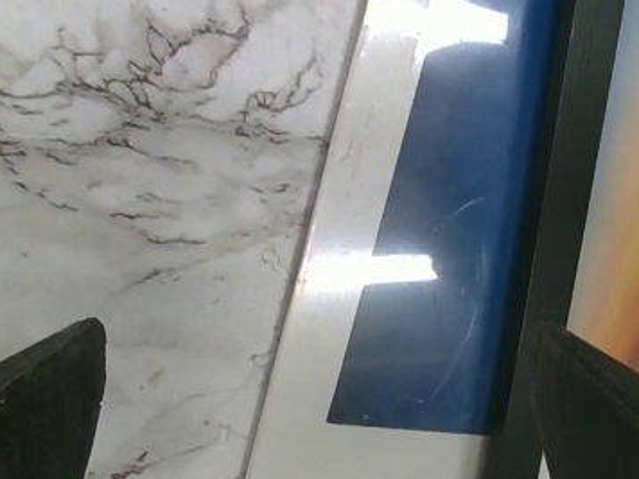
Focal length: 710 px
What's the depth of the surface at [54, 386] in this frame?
The camera is 12.4 cm from the surface at [54, 386].
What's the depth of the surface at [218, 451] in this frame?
The camera is 24.8 cm from the surface at [218, 451].
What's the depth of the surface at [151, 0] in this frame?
The camera is 20.9 cm from the surface at [151, 0].
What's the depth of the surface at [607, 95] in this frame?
The camera is 24.7 cm from the surface at [607, 95].
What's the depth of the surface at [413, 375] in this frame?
The camera is 26.5 cm from the surface at [413, 375].
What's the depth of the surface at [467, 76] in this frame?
The camera is 24.5 cm from the surface at [467, 76].
